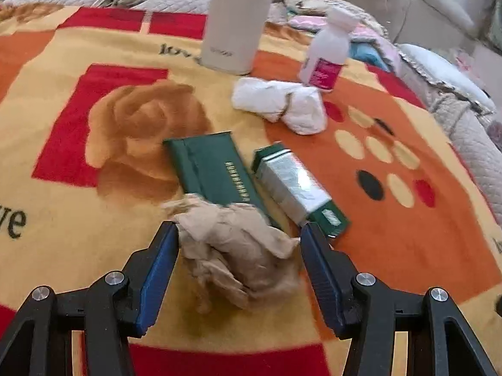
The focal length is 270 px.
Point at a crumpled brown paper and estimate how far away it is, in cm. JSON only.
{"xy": [239, 249], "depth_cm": 11.4}
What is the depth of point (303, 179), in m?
0.165
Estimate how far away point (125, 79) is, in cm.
22.9
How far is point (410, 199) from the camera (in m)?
0.212
